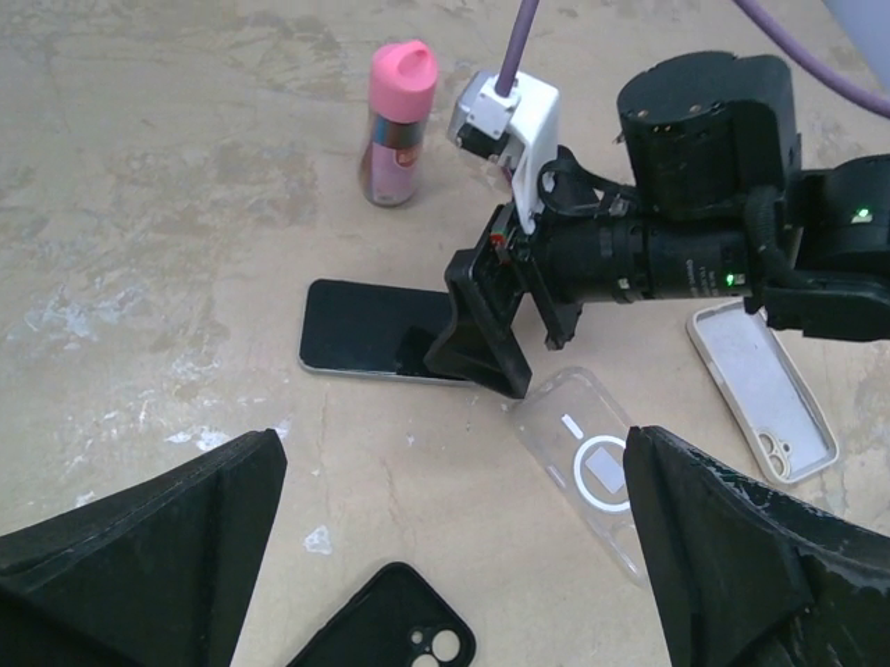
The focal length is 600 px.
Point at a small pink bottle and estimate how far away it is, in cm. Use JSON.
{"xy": [402, 84], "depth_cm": 36.5}
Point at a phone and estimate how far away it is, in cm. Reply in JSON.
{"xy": [373, 325], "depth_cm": 42.0}
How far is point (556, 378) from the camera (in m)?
0.445
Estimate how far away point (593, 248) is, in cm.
32.0
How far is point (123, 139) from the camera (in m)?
0.435
